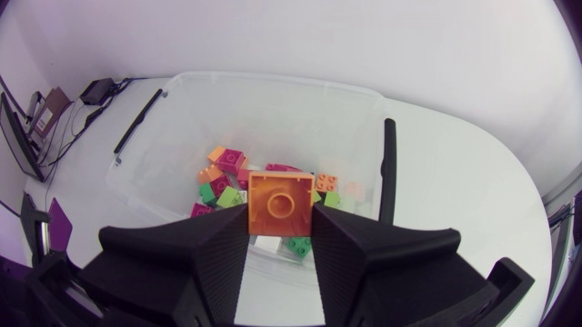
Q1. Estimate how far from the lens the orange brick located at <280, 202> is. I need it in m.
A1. Maybe 0.102 meters.

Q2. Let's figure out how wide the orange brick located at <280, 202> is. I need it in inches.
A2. Maybe 1.3 inches.

